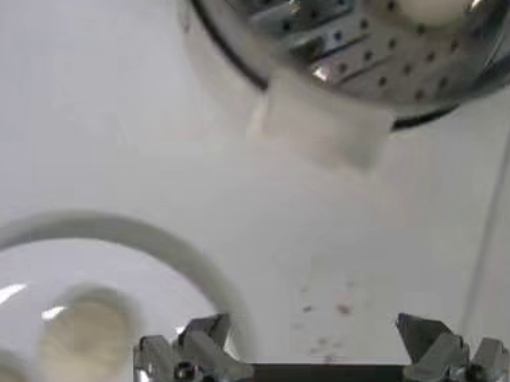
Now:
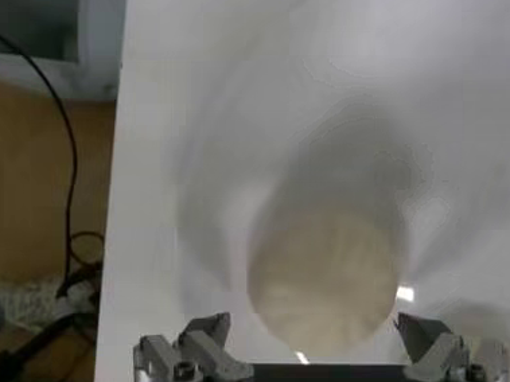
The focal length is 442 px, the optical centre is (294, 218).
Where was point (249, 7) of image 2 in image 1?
out of view
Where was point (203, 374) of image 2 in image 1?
on the gripper
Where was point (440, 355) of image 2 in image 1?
on the gripper
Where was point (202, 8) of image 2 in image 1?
out of view
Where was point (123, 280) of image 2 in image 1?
out of view
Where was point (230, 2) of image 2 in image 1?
out of view
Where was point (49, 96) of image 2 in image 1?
out of view
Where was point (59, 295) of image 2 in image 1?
out of view
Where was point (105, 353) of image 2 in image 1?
out of view
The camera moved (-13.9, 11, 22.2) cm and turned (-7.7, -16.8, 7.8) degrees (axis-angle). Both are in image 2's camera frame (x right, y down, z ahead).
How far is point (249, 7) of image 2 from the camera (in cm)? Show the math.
Match in image 1: out of view, so can't triangulate
Depth by eye ≈ 24.9 cm
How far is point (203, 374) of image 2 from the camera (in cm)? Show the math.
Match in image 1: it moves with the camera, so can't triangulate
Depth by eye ≈ 15.5 cm
